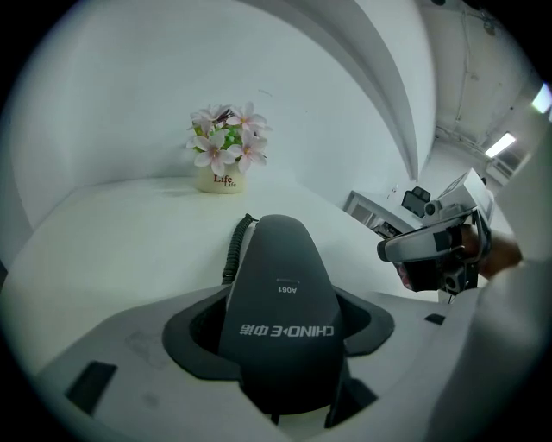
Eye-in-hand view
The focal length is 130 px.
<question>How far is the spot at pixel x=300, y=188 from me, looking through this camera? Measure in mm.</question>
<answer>The camera is 484 mm from the spot at pixel x=300, y=188.</answer>
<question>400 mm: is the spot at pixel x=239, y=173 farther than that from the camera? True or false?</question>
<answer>false</answer>
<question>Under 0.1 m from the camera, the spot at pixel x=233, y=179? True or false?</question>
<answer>false</answer>
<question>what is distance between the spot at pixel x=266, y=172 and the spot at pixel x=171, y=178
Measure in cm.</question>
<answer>Roughly 31.3 cm in a straight line.</answer>
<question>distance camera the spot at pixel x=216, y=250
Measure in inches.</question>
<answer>Estimated at 6.1 in.</answer>
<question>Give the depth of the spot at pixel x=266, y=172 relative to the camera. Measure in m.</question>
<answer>Roughly 0.463 m from the viewpoint.</answer>
